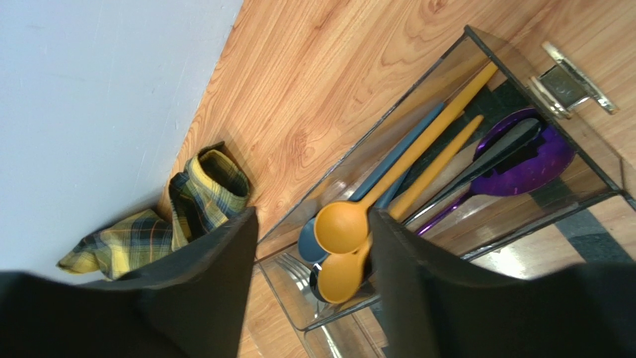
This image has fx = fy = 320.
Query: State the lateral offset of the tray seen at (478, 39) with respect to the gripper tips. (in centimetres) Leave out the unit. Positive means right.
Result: 6.3
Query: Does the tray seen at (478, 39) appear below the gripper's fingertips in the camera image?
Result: no
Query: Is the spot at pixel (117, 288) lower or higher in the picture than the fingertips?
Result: lower
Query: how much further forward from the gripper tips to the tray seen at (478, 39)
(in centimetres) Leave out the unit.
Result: 3.6
